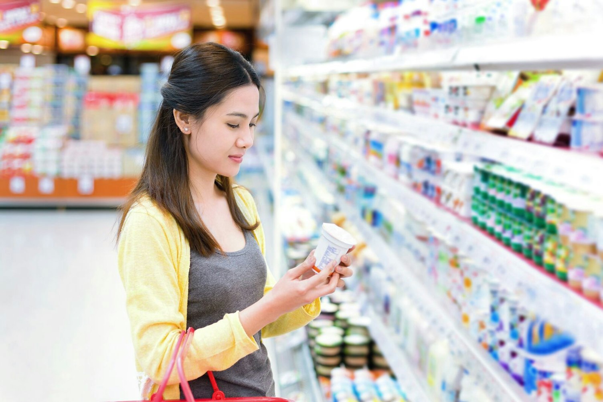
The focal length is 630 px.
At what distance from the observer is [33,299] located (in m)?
4.86

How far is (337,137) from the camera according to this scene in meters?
4.19

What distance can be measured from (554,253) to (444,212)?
62 centimetres

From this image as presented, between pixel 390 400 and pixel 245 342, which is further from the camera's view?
pixel 390 400

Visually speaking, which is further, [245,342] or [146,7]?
[146,7]

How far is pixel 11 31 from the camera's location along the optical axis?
933 centimetres

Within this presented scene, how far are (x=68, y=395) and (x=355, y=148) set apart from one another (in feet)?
6.95

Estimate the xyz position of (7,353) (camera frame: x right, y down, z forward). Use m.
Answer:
(-1.84, 0.96, 3.94)

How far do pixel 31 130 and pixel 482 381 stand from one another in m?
8.20

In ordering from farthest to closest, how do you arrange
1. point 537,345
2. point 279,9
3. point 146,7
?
point 146,7, point 279,9, point 537,345

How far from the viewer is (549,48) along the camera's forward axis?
119cm

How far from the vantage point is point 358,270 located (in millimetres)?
3598

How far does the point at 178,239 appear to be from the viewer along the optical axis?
1.35 m

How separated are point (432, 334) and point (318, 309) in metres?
0.85

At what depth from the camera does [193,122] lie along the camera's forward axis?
1.40 m

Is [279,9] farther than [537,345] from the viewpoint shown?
Yes

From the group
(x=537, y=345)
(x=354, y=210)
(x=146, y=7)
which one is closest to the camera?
(x=537, y=345)

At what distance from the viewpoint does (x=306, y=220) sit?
555cm

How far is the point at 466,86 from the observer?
6.28ft

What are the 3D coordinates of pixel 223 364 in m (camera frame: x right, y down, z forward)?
(-0.16, 0.33, 1.27)

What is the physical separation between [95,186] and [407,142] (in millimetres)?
6595

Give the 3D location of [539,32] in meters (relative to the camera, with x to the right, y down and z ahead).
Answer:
(0.54, -0.38, 1.41)

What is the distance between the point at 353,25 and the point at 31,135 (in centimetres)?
609
